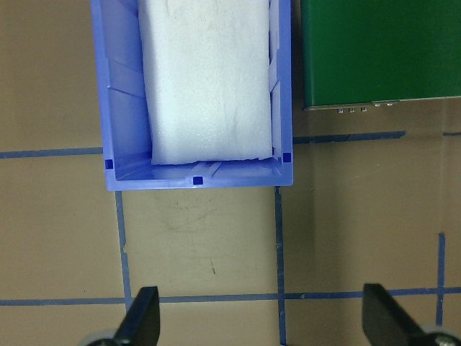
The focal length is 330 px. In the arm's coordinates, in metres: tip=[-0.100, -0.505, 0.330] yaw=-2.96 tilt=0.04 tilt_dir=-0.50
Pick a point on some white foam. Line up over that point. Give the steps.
White foam: pixel (205, 47)
Where the gripper would land: (250, 193)
Gap right in the picture ~ -0.057 m
Gap up in the picture ~ 0.201 m
Picture right, in the arm's axes = (cos(yaw), sin(yaw)) = (cos(-2.96), sin(-2.96)) = (-0.984, -0.181)
Picture up, in the arm's axes = (-sin(yaw), cos(yaw)) = (0.181, -0.984)
Move = gap right * picture right + gap up * picture up = -0.057 * (-0.984, -0.181) + 0.201 * (0.181, -0.984) = (0.092, -0.187) m
Goal = tip + move = (-0.100, -0.505) + (0.092, -0.187) = (-0.008, -0.692) m
Distance to move = sqrt(0.092**2 + (-0.187)**2) = 0.208 m
Lined up already (within 0.02 m)? 0.208 >= 0.02, so no
